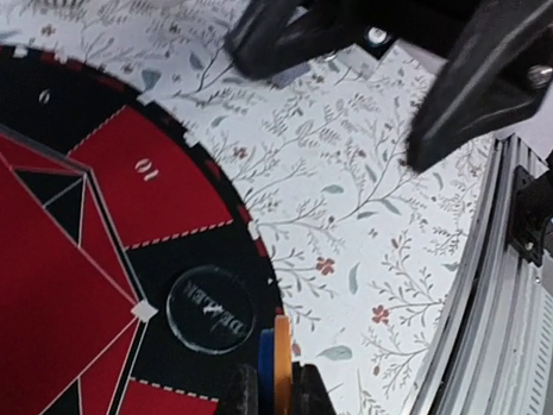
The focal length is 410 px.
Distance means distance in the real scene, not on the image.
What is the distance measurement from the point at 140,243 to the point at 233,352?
0.097m

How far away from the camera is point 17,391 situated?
184 mm

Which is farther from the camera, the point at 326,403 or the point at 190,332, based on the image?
the point at 190,332

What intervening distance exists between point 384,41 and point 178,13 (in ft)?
1.007

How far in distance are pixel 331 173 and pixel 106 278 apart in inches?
9.16

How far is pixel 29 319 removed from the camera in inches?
8.21

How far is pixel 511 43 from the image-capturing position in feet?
0.251

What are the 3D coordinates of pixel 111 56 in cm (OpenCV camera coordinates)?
(-16.1, -14.4, 35.2)

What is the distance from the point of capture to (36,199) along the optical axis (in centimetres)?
24.9

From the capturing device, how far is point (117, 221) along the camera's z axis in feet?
0.883

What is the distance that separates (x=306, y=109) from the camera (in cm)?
42.8

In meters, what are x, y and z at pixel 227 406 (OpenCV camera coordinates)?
(-0.010, 0.041, 0.076)

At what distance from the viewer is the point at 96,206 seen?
26.8 centimetres

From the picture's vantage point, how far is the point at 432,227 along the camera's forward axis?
0.411 meters

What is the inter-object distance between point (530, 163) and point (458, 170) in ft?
0.846

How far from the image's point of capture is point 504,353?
355 millimetres

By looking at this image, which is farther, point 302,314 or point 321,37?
point 302,314

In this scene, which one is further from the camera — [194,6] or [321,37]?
[194,6]

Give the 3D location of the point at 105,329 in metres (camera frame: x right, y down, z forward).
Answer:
(-0.104, 0.077, 0.227)

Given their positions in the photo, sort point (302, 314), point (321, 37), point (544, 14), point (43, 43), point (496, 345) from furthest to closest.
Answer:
point (496, 345) > point (43, 43) > point (302, 314) > point (321, 37) > point (544, 14)

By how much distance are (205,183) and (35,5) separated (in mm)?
284

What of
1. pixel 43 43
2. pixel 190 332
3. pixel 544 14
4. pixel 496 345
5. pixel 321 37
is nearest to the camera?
pixel 544 14

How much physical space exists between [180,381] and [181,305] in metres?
0.050
